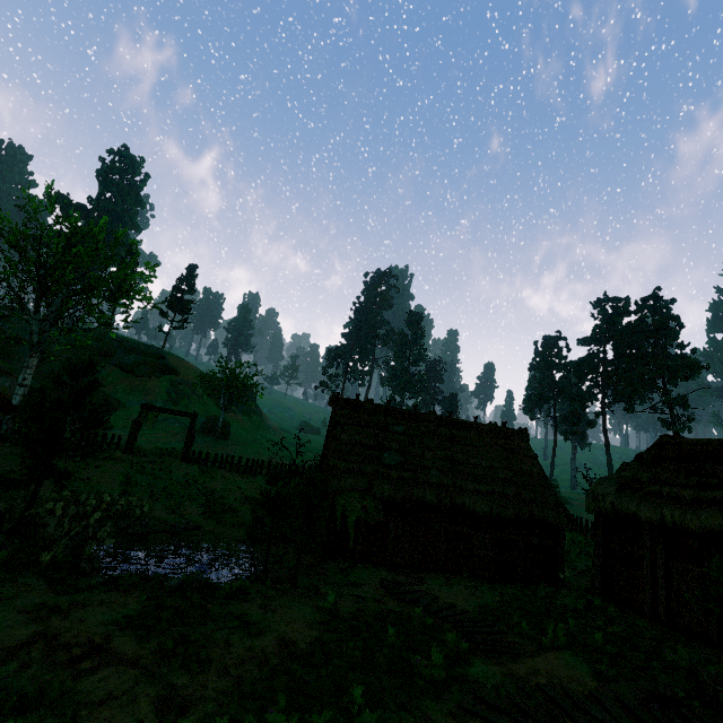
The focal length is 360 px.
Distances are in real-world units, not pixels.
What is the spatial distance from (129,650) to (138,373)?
53.8m

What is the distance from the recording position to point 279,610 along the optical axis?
9.51 m

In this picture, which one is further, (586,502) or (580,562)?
(580,562)

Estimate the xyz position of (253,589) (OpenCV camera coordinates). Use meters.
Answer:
(-3.21, 6.77, 10.75)

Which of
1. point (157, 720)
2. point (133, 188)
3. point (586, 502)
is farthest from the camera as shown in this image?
point (133, 188)

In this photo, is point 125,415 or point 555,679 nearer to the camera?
point 555,679

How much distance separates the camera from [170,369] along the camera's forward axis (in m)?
54.4

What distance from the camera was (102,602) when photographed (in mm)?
8375

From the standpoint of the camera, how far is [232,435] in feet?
163

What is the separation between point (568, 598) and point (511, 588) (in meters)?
2.04

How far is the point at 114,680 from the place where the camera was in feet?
17.5

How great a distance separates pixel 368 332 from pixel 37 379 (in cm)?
5135

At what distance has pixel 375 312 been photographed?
260 feet

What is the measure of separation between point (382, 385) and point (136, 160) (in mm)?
70465

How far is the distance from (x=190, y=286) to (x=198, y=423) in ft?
89.9

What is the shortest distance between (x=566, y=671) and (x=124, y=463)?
939 inches

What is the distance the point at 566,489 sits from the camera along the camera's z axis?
74.9m

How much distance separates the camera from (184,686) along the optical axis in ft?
17.9

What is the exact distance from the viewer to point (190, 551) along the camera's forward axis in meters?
15.4

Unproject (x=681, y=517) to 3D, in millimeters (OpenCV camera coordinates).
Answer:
(10306, 5035, 11633)

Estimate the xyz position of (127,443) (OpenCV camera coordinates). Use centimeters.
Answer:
(-1673, 584, 2580)

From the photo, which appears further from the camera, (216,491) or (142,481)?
(216,491)

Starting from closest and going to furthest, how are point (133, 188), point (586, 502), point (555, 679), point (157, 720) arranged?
point (157, 720) < point (555, 679) < point (586, 502) < point (133, 188)
